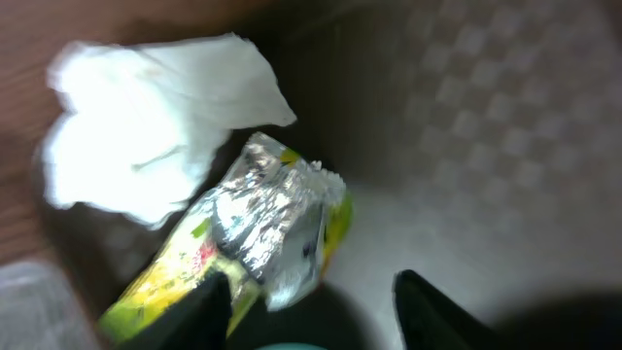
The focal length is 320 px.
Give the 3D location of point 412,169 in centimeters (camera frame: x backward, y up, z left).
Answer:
(-15.5, 0.3, -4.8)

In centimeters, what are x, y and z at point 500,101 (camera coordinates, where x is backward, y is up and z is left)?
(-14.9, 3.5, -8.8)

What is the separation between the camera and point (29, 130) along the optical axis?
0.168 meters

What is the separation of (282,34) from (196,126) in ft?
0.200

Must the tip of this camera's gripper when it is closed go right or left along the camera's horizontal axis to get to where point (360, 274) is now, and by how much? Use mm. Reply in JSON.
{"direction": "right", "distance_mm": 25}

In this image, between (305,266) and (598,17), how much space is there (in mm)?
172

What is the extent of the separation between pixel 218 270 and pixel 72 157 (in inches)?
3.23

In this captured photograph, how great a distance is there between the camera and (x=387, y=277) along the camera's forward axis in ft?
0.527

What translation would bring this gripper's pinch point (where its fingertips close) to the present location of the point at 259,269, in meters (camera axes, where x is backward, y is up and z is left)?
(-0.037, -0.006, 0.022)

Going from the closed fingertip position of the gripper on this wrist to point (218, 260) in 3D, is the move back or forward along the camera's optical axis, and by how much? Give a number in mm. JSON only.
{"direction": "forward", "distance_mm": 44}

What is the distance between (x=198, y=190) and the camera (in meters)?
0.161

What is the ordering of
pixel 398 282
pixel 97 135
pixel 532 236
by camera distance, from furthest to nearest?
pixel 532 236, pixel 97 135, pixel 398 282

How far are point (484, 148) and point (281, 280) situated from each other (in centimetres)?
11.3

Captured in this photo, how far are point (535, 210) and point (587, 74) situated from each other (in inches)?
2.64

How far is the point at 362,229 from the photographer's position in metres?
0.159

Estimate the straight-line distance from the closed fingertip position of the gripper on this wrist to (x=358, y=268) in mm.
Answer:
72

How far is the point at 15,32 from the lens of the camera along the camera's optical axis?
0.164 metres

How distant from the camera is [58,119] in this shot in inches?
6.53

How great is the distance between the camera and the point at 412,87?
15.1cm

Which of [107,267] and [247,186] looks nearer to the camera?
[247,186]

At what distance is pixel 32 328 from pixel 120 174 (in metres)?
0.084

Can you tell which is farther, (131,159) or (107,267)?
(107,267)

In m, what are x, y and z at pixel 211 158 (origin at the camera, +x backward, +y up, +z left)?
(-0.158, 0.008, 0.051)

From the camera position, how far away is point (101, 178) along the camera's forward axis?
0.145 metres

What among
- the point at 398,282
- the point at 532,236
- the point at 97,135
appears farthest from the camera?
the point at 532,236

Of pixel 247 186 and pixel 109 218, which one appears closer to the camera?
pixel 247 186

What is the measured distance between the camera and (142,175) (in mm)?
146
